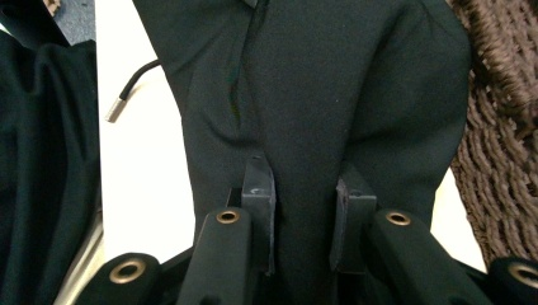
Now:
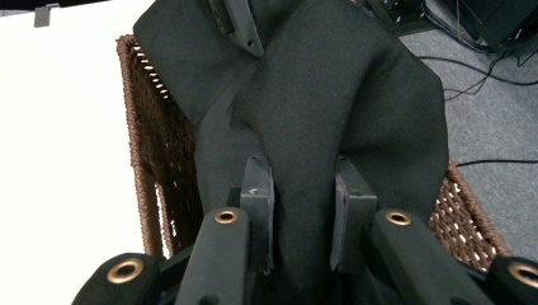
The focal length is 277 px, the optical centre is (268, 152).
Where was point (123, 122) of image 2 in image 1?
out of view
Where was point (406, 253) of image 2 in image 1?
on the gripper
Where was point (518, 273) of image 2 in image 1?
on the gripper
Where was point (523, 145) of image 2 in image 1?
out of view
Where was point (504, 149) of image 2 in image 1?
out of view
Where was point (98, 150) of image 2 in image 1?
out of view
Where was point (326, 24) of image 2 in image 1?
out of view
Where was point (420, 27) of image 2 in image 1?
out of view
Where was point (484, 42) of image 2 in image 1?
out of view
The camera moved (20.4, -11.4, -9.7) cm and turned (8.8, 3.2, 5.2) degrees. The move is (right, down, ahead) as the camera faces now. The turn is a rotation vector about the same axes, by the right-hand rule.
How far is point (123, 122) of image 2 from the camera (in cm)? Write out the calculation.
In image 1: out of view, so can't triangulate
Depth by eye ~ 38.0 cm
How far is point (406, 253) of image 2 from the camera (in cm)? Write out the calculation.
In image 1: it moves with the camera, so can't triangulate
Depth by eye ~ 5.6 cm
